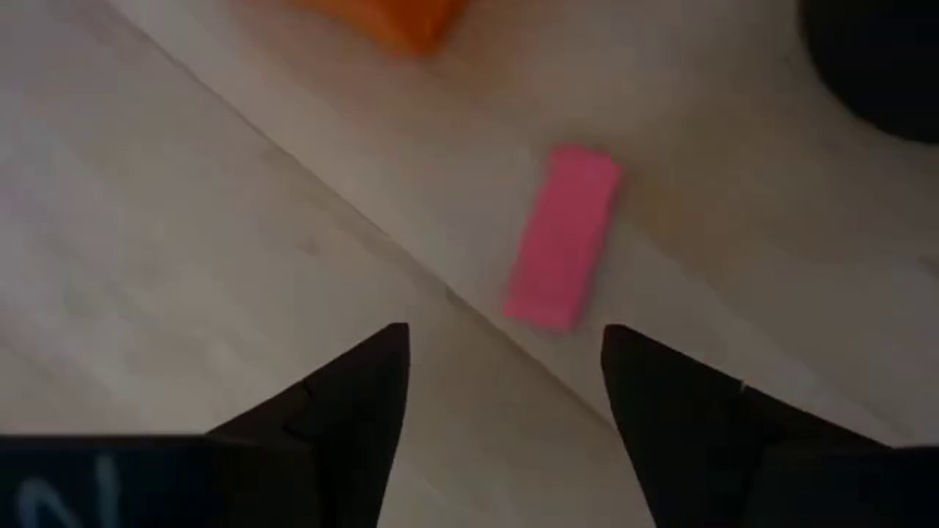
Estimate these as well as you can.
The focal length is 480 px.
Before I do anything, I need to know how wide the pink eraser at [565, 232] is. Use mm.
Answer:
22
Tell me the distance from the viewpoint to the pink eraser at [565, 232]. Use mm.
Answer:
138
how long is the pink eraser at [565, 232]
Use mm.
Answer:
53
